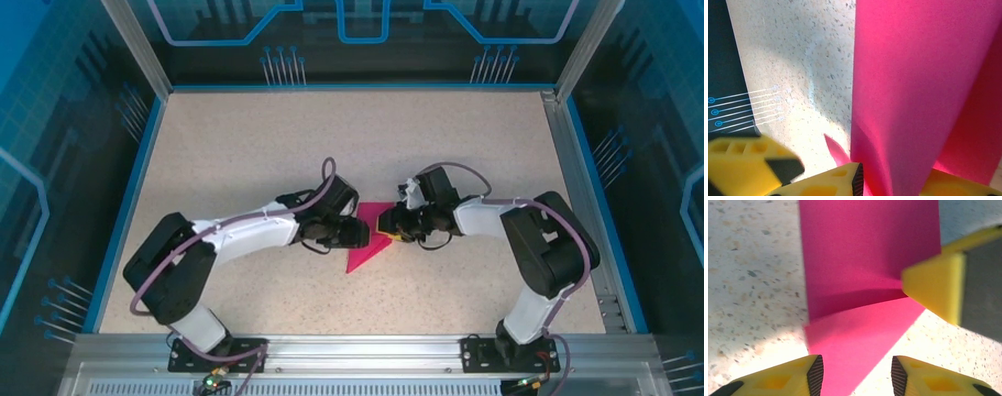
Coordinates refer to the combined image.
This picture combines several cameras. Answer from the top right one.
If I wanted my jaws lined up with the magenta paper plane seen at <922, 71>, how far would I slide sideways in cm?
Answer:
Right 1.6 centimetres.
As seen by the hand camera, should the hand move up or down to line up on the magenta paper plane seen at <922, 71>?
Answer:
Up.
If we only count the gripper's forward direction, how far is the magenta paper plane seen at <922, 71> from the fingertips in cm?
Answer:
Around 1.3 centimetres.
